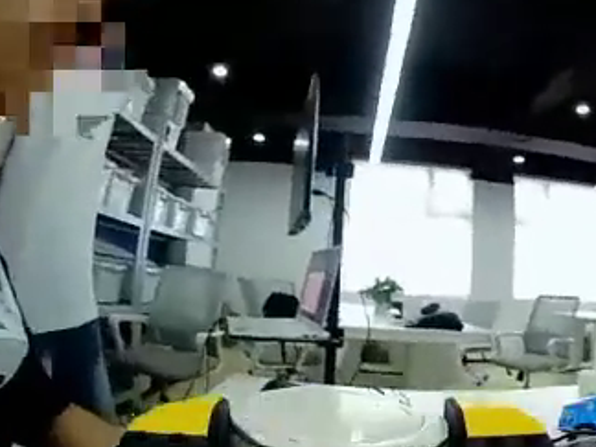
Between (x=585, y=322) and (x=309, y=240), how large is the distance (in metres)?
3.324

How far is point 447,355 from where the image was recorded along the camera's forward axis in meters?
2.396

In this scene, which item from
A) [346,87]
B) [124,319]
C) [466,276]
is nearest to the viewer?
[124,319]

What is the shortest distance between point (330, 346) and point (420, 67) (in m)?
2.856

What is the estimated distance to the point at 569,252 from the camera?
4.194m

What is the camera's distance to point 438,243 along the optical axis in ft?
15.072

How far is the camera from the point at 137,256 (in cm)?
214.3

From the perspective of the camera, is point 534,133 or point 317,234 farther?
point 317,234

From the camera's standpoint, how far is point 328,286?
1023 mm

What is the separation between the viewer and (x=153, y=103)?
2.449m

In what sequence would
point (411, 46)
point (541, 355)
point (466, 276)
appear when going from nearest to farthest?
point (541, 355)
point (411, 46)
point (466, 276)

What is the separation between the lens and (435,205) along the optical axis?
15.506 feet

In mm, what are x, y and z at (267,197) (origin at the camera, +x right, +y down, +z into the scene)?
(-382, -324, 4881)

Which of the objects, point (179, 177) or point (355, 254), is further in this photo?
point (355, 254)

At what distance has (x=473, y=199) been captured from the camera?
15.305ft

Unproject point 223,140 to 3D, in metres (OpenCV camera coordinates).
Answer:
(-0.668, -0.737, 3.376)

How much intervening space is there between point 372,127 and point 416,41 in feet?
4.284

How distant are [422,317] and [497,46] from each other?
219.4 cm

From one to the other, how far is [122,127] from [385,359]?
2736 millimetres

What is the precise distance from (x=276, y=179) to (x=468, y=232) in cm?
252.6

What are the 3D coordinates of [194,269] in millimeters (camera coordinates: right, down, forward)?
(-598, 261, 2169)

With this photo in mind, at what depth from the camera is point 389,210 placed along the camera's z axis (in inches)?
187.87

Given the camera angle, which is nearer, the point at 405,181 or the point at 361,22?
the point at 361,22
